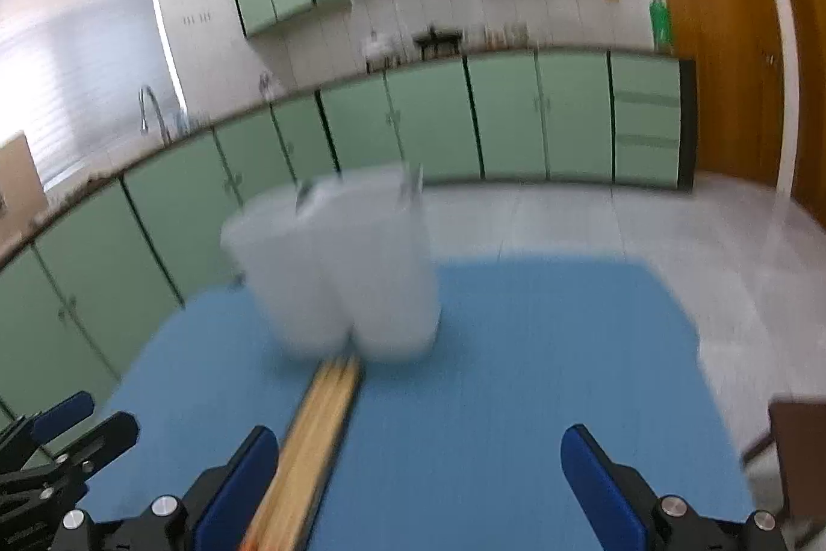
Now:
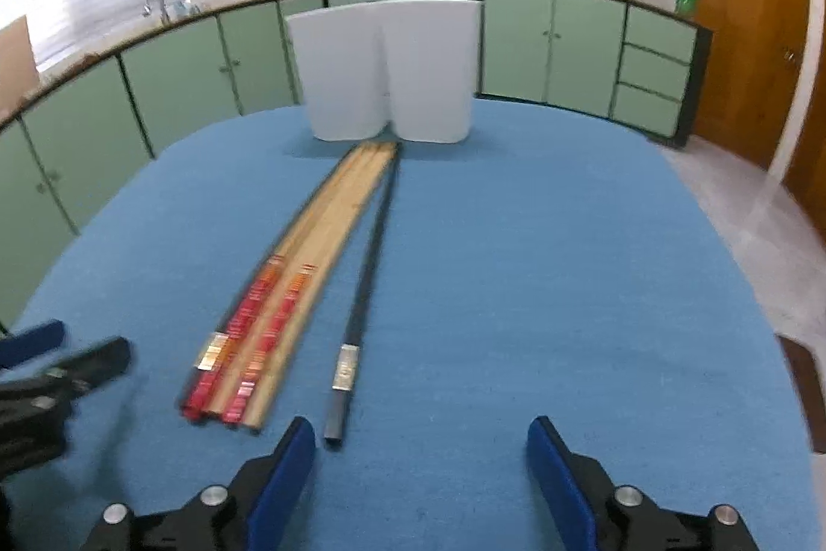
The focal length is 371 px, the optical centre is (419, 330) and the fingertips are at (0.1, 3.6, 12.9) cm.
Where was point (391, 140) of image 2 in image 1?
[353, 362]
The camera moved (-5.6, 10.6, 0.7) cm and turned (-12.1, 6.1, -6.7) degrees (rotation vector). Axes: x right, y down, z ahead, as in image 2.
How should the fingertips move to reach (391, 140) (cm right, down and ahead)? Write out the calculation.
Match in image 1: (353, 362)
Lens distortion: too large to triangulate
Estimated depth ≈ 27.8 cm
Right of the camera ≈ -2.4 cm
Down from the camera ≈ -15.8 cm
Offset = (right, down, depth) − fingertips = (-2.4, -15.8, 27.8) − (0.1, 3.6, 12.9) = (-2.5, -19.4, 14.9) cm
Would closing now pinch that exact spot? no
